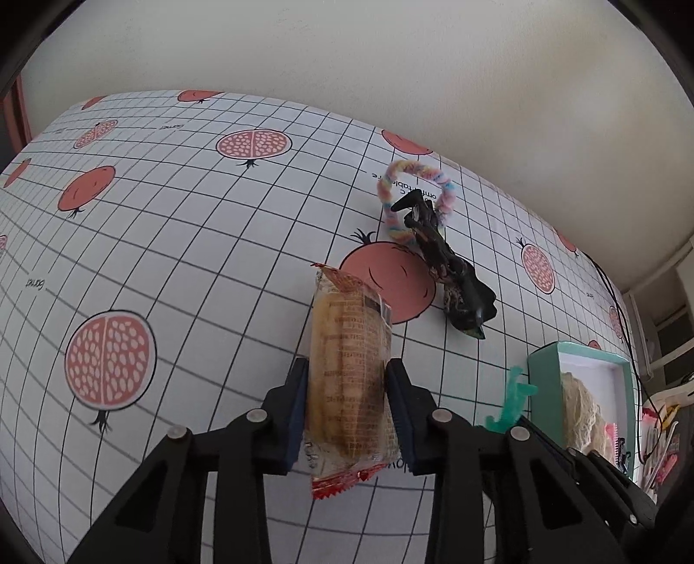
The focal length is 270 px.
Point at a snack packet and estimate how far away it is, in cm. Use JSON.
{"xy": [350, 431], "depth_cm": 9.2}
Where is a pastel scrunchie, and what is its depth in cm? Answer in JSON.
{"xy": [403, 235], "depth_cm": 19.0}
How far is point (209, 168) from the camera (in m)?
0.18
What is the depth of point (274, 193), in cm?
18.1
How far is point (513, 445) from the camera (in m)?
0.06
